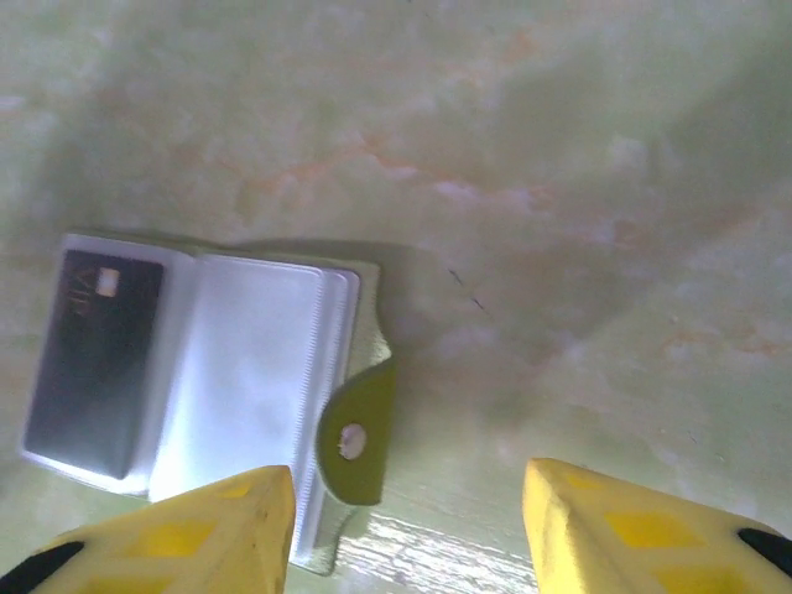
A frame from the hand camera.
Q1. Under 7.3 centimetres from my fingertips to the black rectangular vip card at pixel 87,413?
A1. no

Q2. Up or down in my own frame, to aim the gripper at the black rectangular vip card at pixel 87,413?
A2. down

